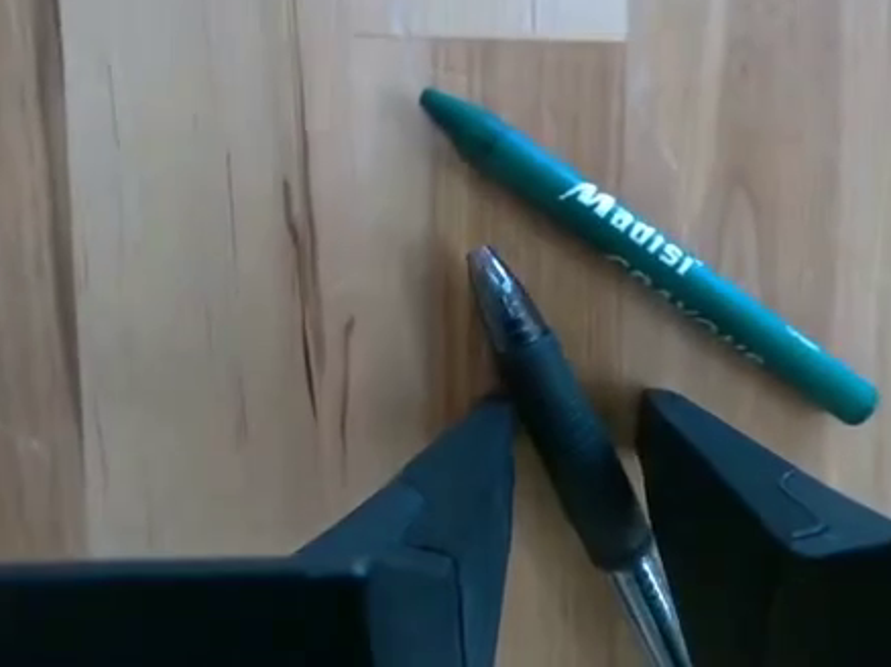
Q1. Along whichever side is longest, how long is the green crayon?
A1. 7.8cm.

